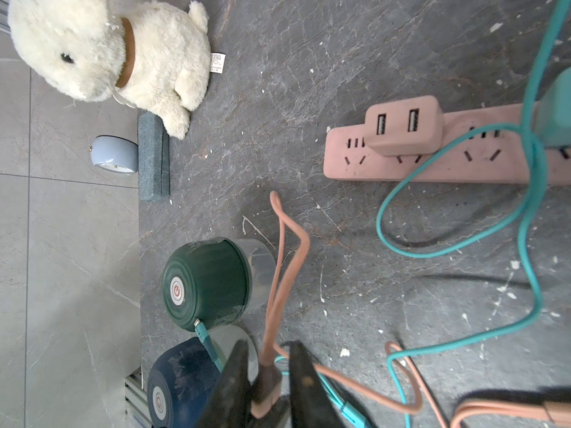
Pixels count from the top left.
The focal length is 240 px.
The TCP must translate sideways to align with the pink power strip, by six inches to the right.
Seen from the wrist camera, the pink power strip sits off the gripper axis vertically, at two inches up.
